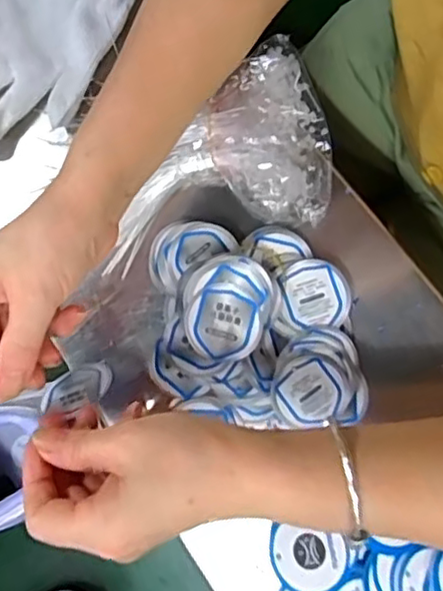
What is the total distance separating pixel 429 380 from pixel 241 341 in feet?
0.55

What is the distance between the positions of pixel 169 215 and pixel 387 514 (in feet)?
0.76

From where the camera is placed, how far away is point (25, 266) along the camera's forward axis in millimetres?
318

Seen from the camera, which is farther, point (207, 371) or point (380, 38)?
point (380, 38)

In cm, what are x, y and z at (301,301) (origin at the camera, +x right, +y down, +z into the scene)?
(5.2, 0.1, 42.5)

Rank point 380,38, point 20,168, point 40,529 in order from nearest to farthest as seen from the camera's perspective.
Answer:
point 40,529
point 20,168
point 380,38

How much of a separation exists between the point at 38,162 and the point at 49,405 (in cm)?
17.7

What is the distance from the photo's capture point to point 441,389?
490 mm

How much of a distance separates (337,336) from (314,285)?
35 millimetres

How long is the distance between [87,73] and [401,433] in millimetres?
307

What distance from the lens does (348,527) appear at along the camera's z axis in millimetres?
337

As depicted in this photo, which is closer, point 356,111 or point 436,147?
point 436,147

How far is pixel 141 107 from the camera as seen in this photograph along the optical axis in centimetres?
34.1

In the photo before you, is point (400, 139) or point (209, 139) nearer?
point (209, 139)

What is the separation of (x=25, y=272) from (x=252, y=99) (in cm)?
20.3

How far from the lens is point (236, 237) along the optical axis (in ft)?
1.42

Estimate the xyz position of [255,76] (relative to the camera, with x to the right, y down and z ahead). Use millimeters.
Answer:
(24, -153, 417)

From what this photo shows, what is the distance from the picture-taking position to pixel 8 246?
32.4cm

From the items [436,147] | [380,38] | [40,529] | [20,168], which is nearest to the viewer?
[40,529]

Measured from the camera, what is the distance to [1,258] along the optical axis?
1.057 feet

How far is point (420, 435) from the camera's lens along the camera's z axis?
1.154 feet

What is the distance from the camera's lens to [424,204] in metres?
0.56

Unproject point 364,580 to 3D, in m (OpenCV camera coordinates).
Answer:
(0.086, 0.168, 0.431)
